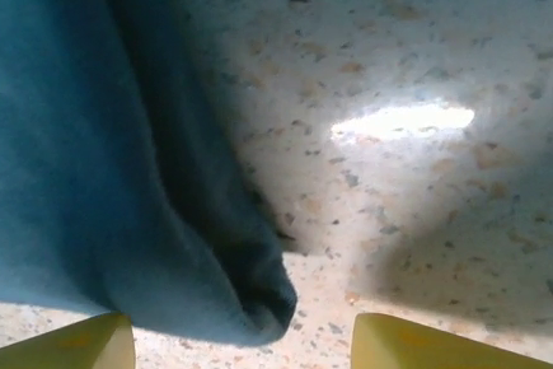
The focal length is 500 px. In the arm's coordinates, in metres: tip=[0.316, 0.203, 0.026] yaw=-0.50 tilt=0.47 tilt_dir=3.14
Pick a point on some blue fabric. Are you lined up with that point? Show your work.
Blue fabric: at (27, 150)
Spot straight below the gripper: (244, 332)
Error right in the picture ≈ -0.041 m
Error up in the picture ≈ 0.033 m
Picture right, in the arm's axes = (cos(yaw), sin(yaw)) = (cos(-0.50), sin(-0.50)) = (0.878, -0.479)
Picture up, in the arm's axes = (-sin(yaw), cos(yaw)) = (0.479, 0.878)
Move = error right * picture right + error up * picture up = -0.041 * (0.878, -0.479) + 0.033 * (0.479, 0.878) = (-0.020, 0.049) m
Goal = tip + move = (0.316, 0.203) + (-0.020, 0.049) = (0.296, 0.252) m
Distance to move = sqrt((-0.020)^2 + 0.049^2) = 0.053 m
Lined up (within 0.02 m)? 0.053 >= 0.02, so no
